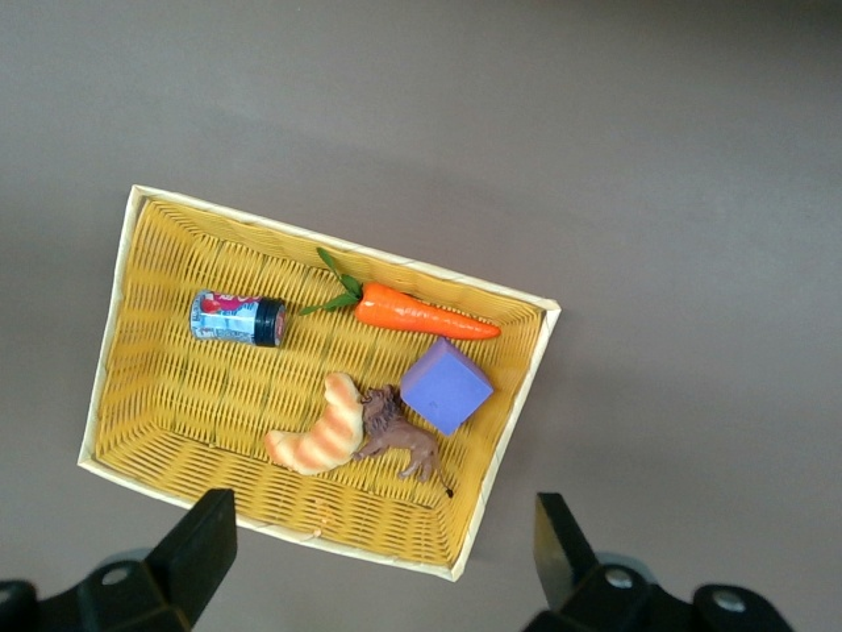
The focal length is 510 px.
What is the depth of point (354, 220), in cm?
50.4
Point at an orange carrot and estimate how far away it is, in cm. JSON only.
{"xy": [387, 308], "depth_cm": 48.0}
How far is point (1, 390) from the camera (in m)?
0.531
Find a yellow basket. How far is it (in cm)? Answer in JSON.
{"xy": [186, 407], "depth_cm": 52.8}
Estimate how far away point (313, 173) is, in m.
0.497
